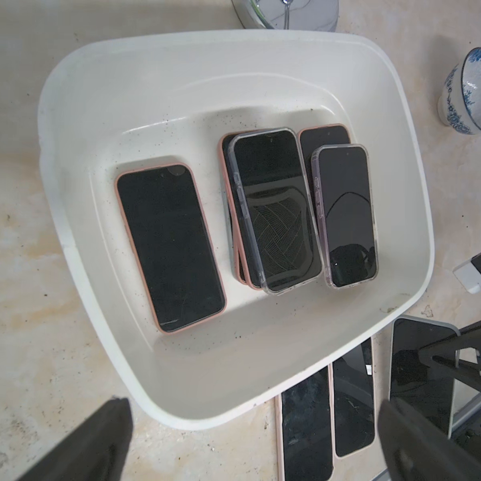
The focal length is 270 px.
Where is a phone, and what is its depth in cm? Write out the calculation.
Location: (166, 226)
Edge pixels: (135, 256), (208, 235)
Span in pixels = sqrt((208 - 135)^2 + (256 - 235)^2) = 76 px
Actual span ≈ 7.1 cm
Distance = focal length * actual span / span in pixels = 270 * 7.1 / 76 = 25.2 cm
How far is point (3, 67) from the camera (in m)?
0.21
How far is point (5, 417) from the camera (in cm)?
21.6
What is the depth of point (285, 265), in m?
0.28
